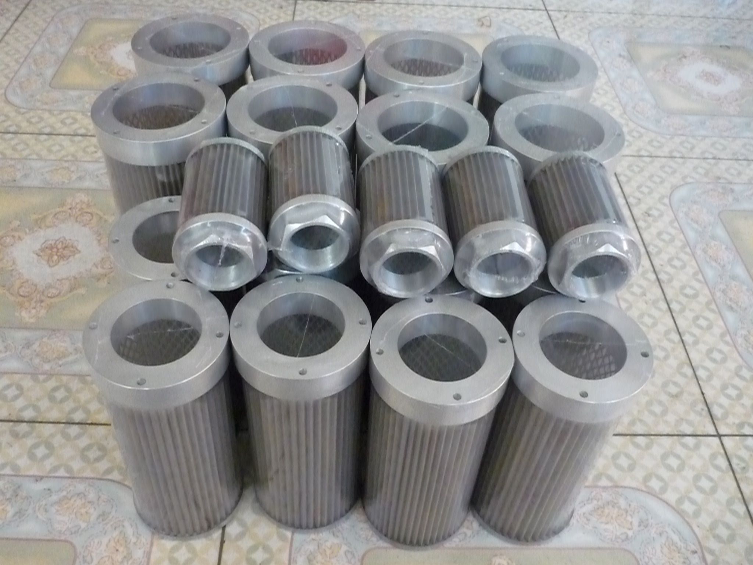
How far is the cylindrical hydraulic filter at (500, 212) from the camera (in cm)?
57.6
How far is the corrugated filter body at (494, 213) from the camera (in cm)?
57.6
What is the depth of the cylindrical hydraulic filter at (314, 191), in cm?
58.1
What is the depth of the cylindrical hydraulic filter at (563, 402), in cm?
61.8
